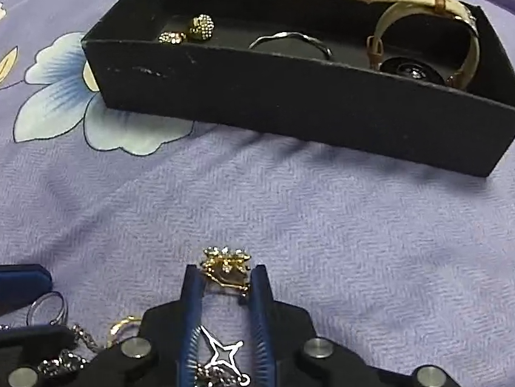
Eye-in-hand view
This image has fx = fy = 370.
(1) In a left-right mirrored copy of the photo, which side of the tan-strap watch is the gold brooch on, left or right?
A) right B) left
Solution: A) right
(2) To centre the tan-strap watch in the shot, which way should the camera pan, right or left?
A) left B) right
Solution: B) right
